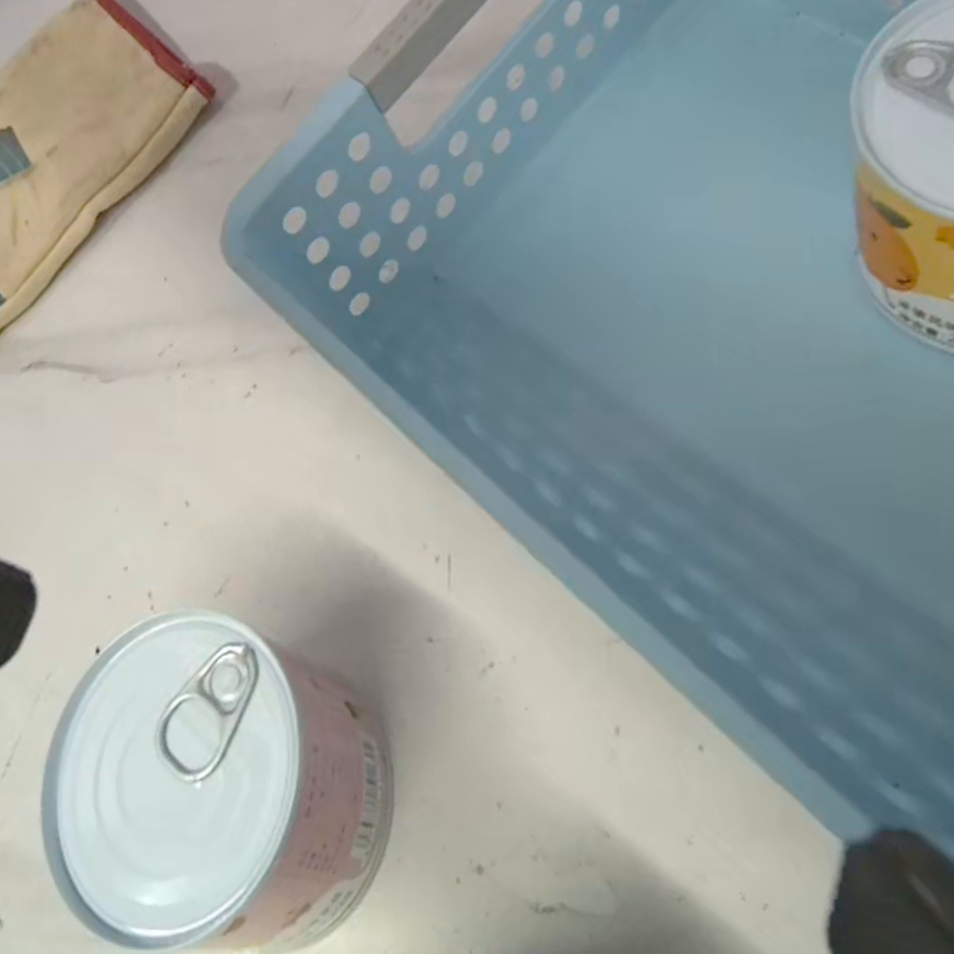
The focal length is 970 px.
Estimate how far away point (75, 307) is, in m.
0.421
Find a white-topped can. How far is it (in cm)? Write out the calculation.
Position in the image: (220, 756)
Edges: (45, 778), (389, 782)
Size in pixels = √((389 − 45)² + (782 − 778)²) = 344 px
Real size ≈ 9.3 cm
Depth = focal length × real size ÷ size in pixels = 970 × 9.3 ÷ 344 = 26.2 cm
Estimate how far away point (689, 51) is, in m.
0.352
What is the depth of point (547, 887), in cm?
25.6
